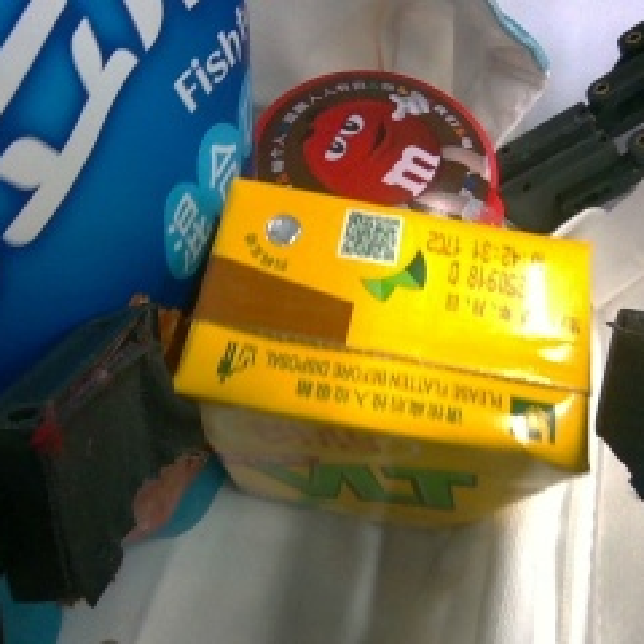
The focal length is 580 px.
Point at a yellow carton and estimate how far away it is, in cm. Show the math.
Pixel: (387, 360)
Edges: (191, 325), (586, 401)
Size in pixels = sqrt((586 - 191)^2 + (401 - 325)^2) = 402 px
Actual size: about 6.1 cm
Distance = focal length * actual size / size in pixels = 580 * 6.1 / 402 = 8.8 cm
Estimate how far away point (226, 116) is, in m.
0.111
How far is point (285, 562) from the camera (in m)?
0.177
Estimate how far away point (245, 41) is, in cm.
11.6
